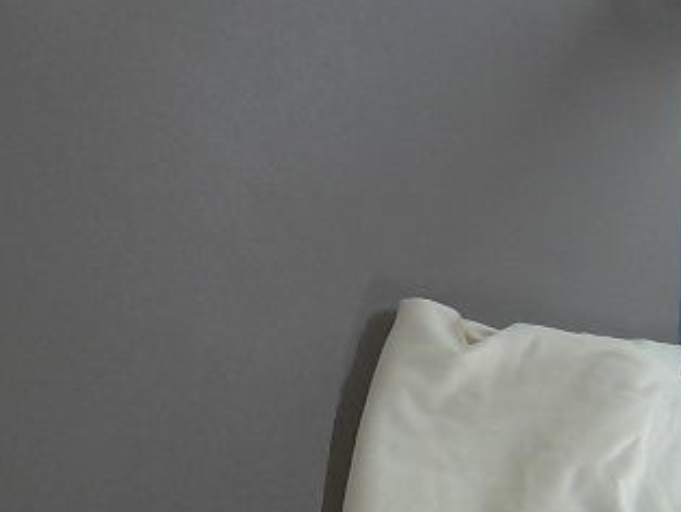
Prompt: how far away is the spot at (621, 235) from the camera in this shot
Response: 46.2 cm.

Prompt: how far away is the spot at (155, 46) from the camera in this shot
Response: 34.0 cm.

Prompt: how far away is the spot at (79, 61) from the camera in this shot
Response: 32.0 cm.

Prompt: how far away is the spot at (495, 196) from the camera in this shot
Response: 42.0 cm.

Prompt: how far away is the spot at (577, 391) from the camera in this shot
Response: 37.8 cm.

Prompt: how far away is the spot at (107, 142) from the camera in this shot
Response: 31.8 cm.

